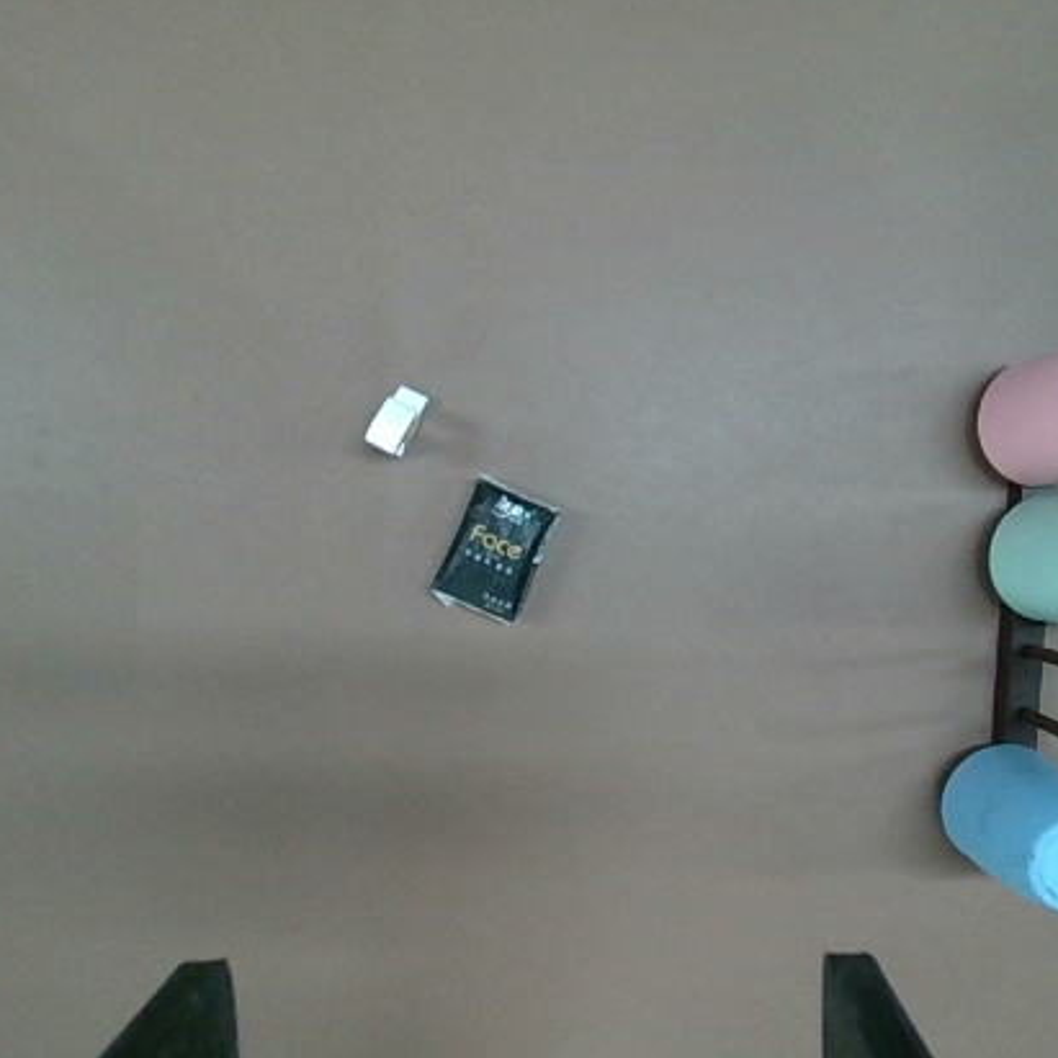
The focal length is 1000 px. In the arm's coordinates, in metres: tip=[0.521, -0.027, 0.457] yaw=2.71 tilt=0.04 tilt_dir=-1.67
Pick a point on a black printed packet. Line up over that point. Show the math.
Black printed packet: pixel (495, 554)
Spot straight below the gripper: (581, 647)
Gap right in the image: about -0.050 m
Gap up in the image: about 0.059 m
Image right, in the arm's axes = (cos(yaw), sin(yaw)) = (cos(2.71), sin(2.71)) = (-0.908, 0.418)
Image up, in the arm's axes = (-sin(yaw), cos(yaw)) = (-0.418, -0.908)
Move = gap right * image right + gap up * image up = -0.050 * (-0.908, 0.418) + 0.059 * (-0.418, -0.908) = (0.021, -0.074) m
Goal = tip + move = (0.521, -0.027) + (0.021, -0.074) = (0.542, -0.101) m
Length of the move = sqrt(0.021^2 + (-0.074)^2) = 0.077 m
Lined up before moving (within 0.02 m)? 0.077 >= 0.02, so no
